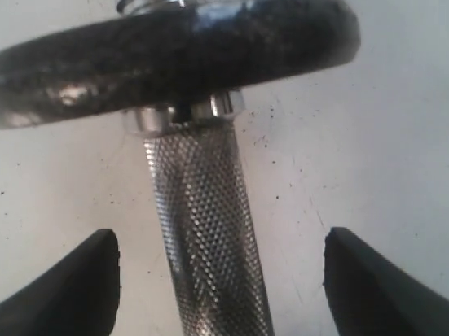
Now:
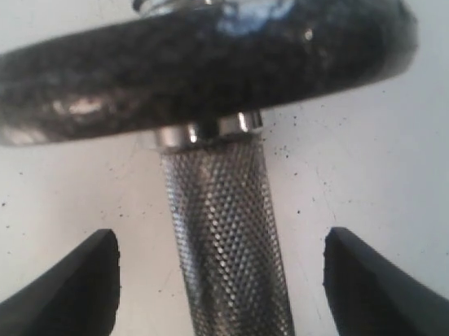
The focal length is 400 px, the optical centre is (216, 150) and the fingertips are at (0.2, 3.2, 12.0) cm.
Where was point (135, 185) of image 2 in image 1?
[125, 174]
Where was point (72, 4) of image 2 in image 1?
[64, 8]
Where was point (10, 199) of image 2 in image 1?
[8, 188]
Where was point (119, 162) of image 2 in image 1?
[109, 152]
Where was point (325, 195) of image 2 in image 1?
[301, 181]
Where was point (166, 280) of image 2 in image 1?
[155, 261]
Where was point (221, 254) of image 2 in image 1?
[198, 226]
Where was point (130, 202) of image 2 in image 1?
[121, 190]
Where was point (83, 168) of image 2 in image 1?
[76, 159]
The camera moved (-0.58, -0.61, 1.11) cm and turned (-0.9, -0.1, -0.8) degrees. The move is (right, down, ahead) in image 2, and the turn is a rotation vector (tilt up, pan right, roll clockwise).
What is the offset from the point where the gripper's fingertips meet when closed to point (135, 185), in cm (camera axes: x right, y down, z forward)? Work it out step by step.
Match in image 1: (125, 174)
Lens distortion: small
Without the rotation = (125, 174) rotated by (0.9, 0.1, 0.8) degrees = (126, 166)
Shift in y = 166 - 185 = -19 px
Pixels from centre = 166 - 150 = 16 px
Depth = (focal length * move down - pixels from centre * move ahead) / shift = (400 * (-0.61) - 16 * 1.11) / (-19) = (-244 - 17.76) / (-19) = -261.76 / (-19) = 13.8 cm
Right of the camera = (x - centre x) * depth / focal length = (135 - 216) * 13.8 / 400 = -2.8 cm
Down from the camera = (y - centre y) * depth / focal length = (185 - 150) * 13.8 / 400 = 1.2 cm
Offset = (right, down, depth) - fingertips = (-2.8, 1.2, 13.8) - (0.2, 3.2, 12.0) = (-3.0, -2.0, 1.8) cm
Between the fingers? no
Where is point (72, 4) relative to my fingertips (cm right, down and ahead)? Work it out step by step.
Match in image 1: (64, 8)
Lens distortion: small
Without the rotation = (64, 8) rotated by (0.9, 0.1, 0.8) degrees = (66, -1)
Shift in x = 66 - 72 = -6 px, too small to triangulate
Depth ≈ 13.2 cm
Right of the camera = (x - centre x) * depth / focal length = (72 - 216) * 13.2 / 400 = -4.8 cm
Down from the camera = (y - centre y) * depth / focal length = (4 - 150) * 13.2 / 400 = -4.8 cm
Offset = (right, down, depth) - fingertips = (-4.8, -4.8, 13.2) - (0.2, 3.2, 12.0) = (-5.0, -8.0, 1.2) cm
Between the fingers? no
